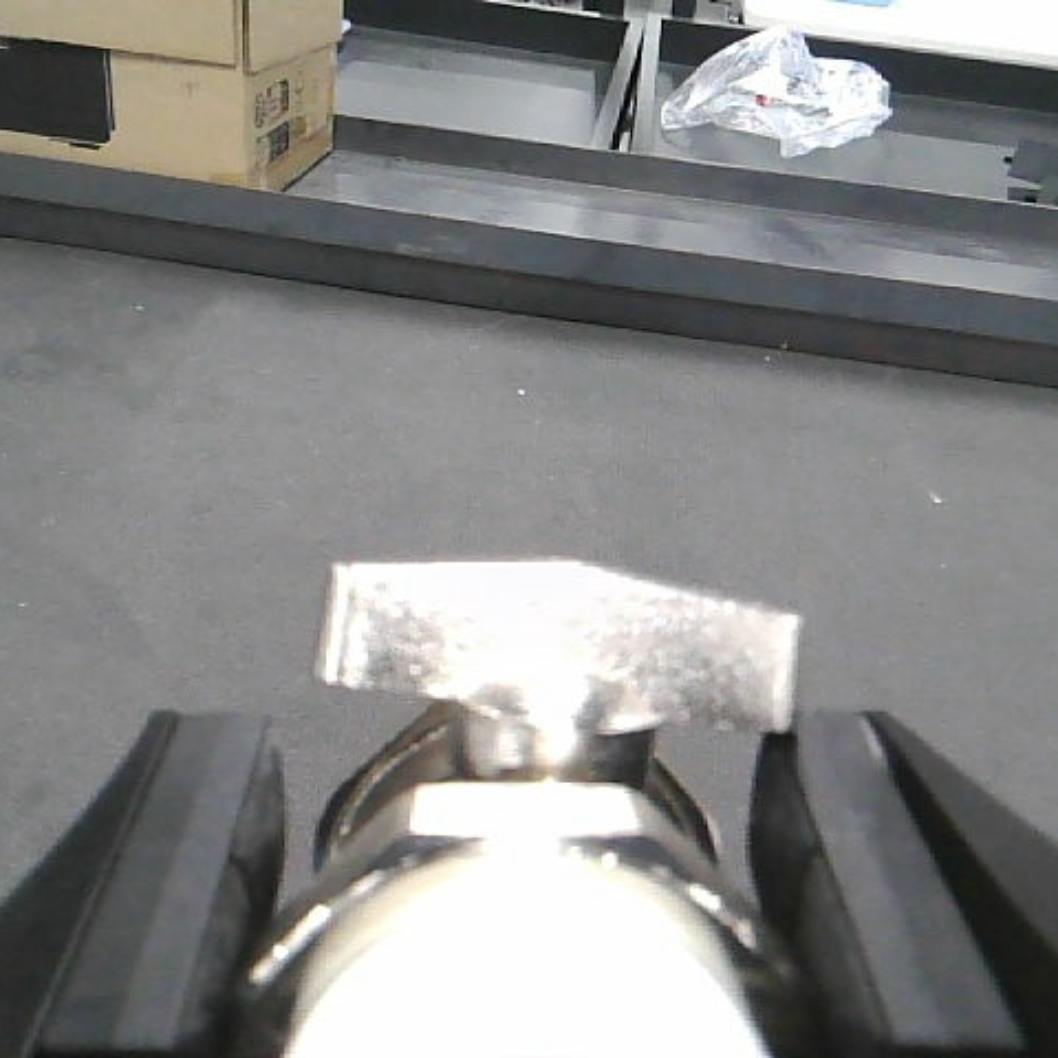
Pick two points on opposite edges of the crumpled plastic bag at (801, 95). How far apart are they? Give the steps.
True size ~ 29.9 cm
Opposite edges: (694, 72), (892, 116)
Size in the image = sqrt((892 - 694)**2 + (116 - 72)**2) = 203 px
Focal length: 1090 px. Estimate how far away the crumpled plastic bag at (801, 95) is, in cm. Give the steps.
Distance = focal length * true size / size in the image = 1090 * 29.9 / 203 = 160.5 cm
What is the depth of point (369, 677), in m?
0.103
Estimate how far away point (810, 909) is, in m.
0.089
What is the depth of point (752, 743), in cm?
58.6
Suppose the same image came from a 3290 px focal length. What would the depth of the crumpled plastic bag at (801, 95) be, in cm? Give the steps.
Distance = focal length * true size / size in the image = 3290 * 29.9 / 203 = 484.6 cm
